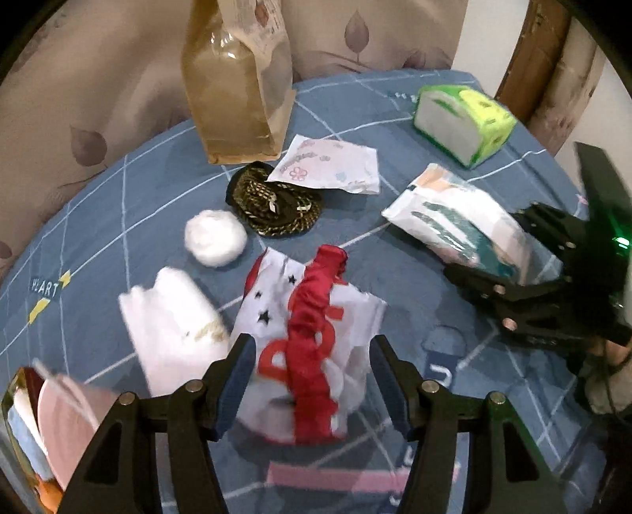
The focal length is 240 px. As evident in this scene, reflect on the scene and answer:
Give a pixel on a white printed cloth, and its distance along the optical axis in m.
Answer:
[356,336], 0.139 m

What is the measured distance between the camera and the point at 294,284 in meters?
0.146

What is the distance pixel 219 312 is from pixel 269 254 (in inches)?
2.23

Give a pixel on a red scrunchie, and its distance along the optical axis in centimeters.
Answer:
[311, 336], 13.3 centimeters

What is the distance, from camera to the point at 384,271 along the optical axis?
17.5cm

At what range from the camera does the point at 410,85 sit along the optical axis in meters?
0.304

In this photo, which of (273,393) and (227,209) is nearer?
(273,393)

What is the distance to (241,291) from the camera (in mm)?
170

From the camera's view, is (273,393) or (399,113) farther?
(399,113)

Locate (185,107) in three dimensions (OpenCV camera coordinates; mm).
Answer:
(-182, -238, 254)

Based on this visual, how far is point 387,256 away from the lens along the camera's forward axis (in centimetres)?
18.0

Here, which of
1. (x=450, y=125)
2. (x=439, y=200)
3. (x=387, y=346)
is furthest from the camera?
(x=450, y=125)

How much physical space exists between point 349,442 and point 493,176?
0.317 m

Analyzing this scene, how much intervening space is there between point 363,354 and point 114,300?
21.4cm

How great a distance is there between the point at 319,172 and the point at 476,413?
0.582ft

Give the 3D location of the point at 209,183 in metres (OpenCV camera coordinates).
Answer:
(-0.102, -0.088, 0.213)

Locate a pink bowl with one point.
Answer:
[67, 411]

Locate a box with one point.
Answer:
[24, 427]

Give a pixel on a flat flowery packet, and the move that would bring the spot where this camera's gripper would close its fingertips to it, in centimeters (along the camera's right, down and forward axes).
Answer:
[328,166], offset (1.3, -11.8, 4.6)

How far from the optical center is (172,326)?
0.132 m

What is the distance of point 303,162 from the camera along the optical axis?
177 mm

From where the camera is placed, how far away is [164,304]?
0.135 m

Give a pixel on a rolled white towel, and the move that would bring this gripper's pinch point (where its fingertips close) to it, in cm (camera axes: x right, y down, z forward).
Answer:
(173,320), offset (-8.7, -0.4, 0.3)
